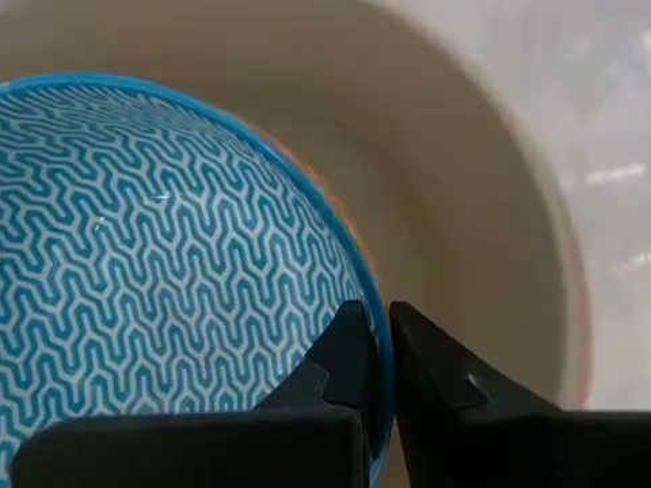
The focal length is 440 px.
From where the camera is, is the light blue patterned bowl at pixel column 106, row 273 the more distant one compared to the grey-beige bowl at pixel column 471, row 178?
no
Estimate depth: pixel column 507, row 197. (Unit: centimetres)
~22.5 cm
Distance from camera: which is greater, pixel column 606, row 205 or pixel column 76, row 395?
pixel column 606, row 205
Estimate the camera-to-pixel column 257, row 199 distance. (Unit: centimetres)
~11.4 cm
